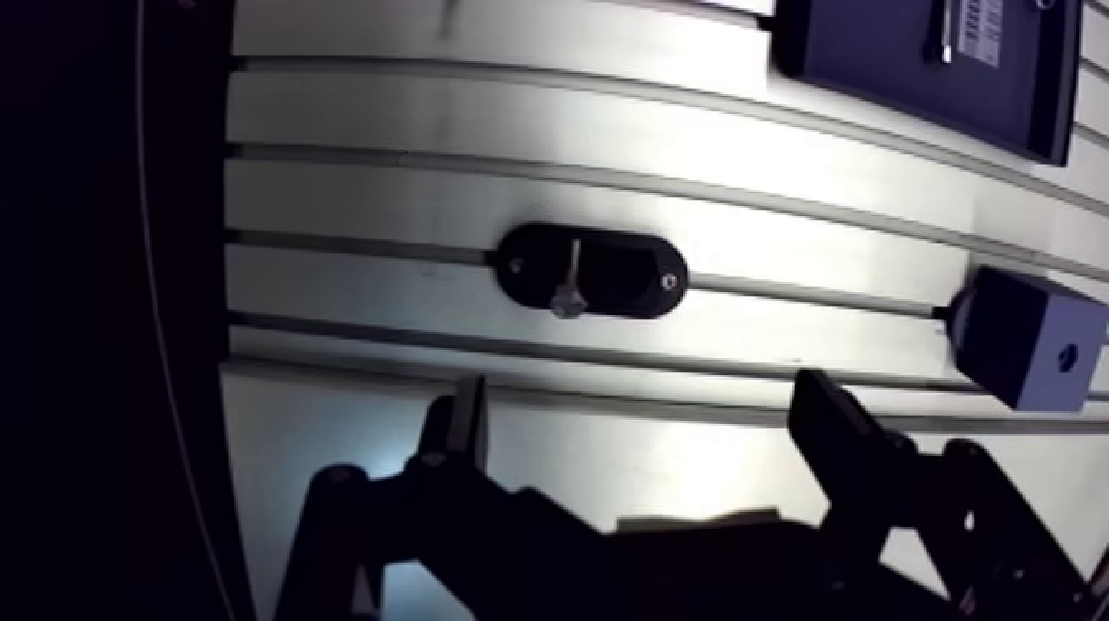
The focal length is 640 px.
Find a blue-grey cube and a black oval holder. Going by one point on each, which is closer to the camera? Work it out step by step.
Blue-grey cube: pixel (1027, 339), depth ≈ 29.1 cm
Black oval holder: pixel (591, 270), depth ≈ 33.2 cm
Compare the depths: 29.1 < 33.2
Closer to the camera: blue-grey cube
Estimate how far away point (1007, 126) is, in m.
0.31
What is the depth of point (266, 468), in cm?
36.5
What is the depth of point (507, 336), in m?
0.35
